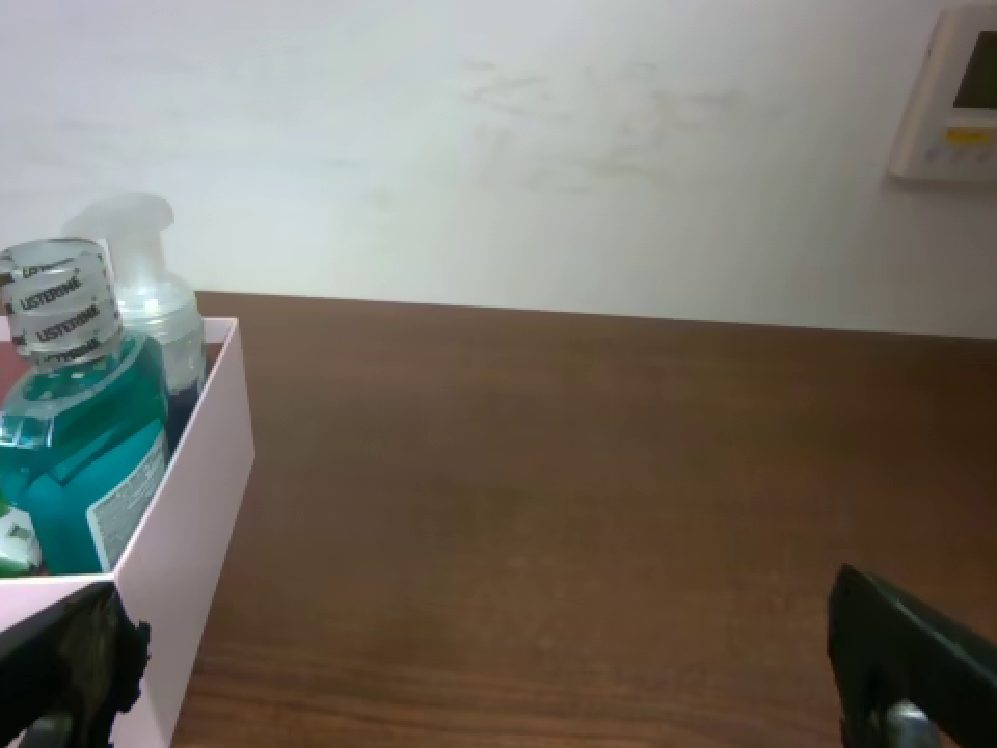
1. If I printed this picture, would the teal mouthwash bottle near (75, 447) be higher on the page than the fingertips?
yes
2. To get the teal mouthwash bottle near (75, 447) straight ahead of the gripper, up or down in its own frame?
down
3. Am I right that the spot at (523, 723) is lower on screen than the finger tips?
yes
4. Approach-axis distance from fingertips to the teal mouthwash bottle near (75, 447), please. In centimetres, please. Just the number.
11.6
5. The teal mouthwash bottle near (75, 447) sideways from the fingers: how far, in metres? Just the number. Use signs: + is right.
-0.123
